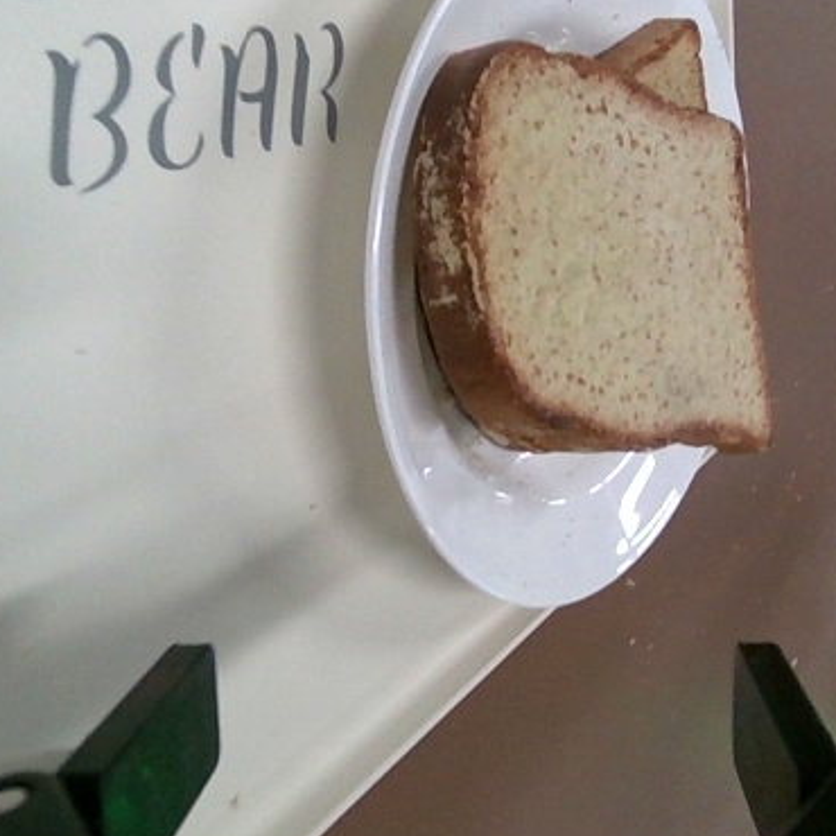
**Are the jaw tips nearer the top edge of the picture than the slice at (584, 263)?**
No

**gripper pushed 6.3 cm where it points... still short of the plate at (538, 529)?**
Yes

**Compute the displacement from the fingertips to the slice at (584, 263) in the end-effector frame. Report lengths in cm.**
2.3 right / 7.4 up / 7.2 forward

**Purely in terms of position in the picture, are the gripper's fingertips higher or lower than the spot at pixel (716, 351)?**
Lower

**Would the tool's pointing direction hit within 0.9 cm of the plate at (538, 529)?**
No

